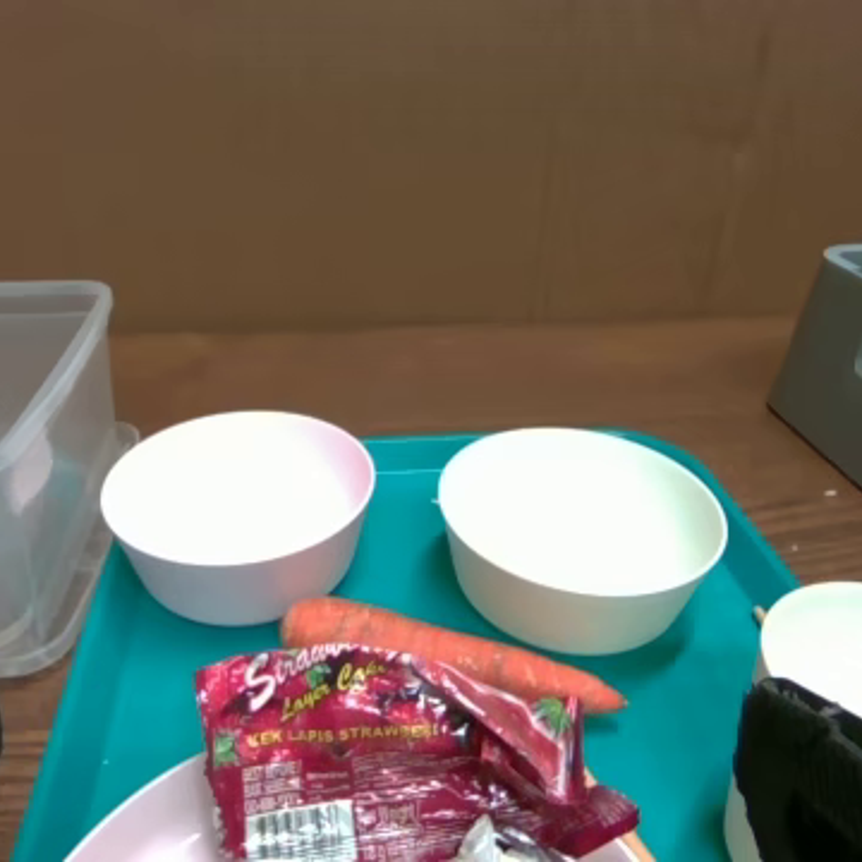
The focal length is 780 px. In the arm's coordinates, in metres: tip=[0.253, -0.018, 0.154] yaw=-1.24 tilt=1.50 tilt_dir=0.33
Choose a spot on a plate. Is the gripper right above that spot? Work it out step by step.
Plate: pixel (173, 817)
Going straight down, the gripper lands: below the picture
Gap right in the picture ~ -0.059 m
Gap up in the picture ~ 0.084 m
Picture right, in the arm's axes = (cos(yaw), sin(yaw)) = (cos(-1.24), sin(-1.24)) = (0.325, -0.946)
Picture up, in the arm's axes = (-sin(yaw), cos(yaw)) = (0.946, 0.325)
Move = gap right * picture right + gap up * picture up = -0.059 * (0.325, -0.946) + 0.084 * (0.946, 0.325) = (0.060, 0.083) m
New position = tip + move = (0.253, -0.018) + (0.060, 0.083) = (0.313, 0.065) m
Distance to move = sqrt(0.060**2 + 0.083**2) = 0.102 m
Lined up (within 0.02 m)? 0.102 >= 0.02, so no
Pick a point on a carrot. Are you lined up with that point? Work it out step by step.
Carrot: pixel (324, 621)
Going straight down, the gripper lands: below the picture
Gap right in the picture ~ -0.016 m
Gap up in the picture ~ 0.158 m
Picture right, in the arm's axes = (cos(yaw), sin(yaw)) = (cos(-1.24), sin(-1.24)) = (0.325, -0.946)
Picture up, in the arm's axes = (-sin(yaw), cos(yaw)) = (0.946, 0.325)
Move = gap right * picture right + gap up * picture up = -0.016 * (0.325, -0.946) + 0.158 * (0.946, 0.325) = (0.144, 0.066) m
New position = tip + move = (0.253, -0.018) + (0.144, 0.066) = (0.397, 0.048) m
Distance to move = sqrt(0.144**2 + 0.066**2) = 0.158 m
Lined up (within 0.02 m)? 0.158 >= 0.02, so no
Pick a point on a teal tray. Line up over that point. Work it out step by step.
Teal tray: pixel (125, 721)
Going straight down, the gripper lands: below the picture
Gap right in the picture ~ -0.089 m
Gap up in the picture ~ 0.132 m
Picture right, in the arm's axes = (cos(yaw), sin(yaw)) = (cos(-1.24), sin(-1.24)) = (0.325, -0.946)
Picture up, in the arm's axes = (-sin(yaw), cos(yaw)) = (0.946, 0.325)
Move = gap right * picture right + gap up * picture up = -0.089 * (0.325, -0.946) + 0.132 * (0.946, 0.325) = (0.096, 0.127) m
New position = tip + move = (0.253, -0.018) + (0.096, 0.127) = (0.349, 0.109) m
Distance to move = sqrt(0.096**2 + 0.127**2) = 0.159 m
Already lined up (within 0.02 m)? 0.159 >= 0.02, so no
